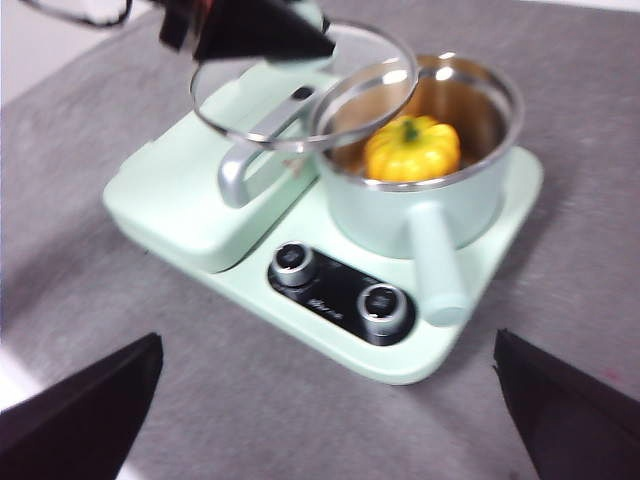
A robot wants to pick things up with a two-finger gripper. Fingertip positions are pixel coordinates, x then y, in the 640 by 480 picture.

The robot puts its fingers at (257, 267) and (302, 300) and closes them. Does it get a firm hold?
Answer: No

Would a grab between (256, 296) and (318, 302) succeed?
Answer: No

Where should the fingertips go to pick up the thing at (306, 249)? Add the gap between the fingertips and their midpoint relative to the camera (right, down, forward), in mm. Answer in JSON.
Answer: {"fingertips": [[265, 272], [324, 278]], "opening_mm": 51, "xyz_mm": [-27, 30, 365]}

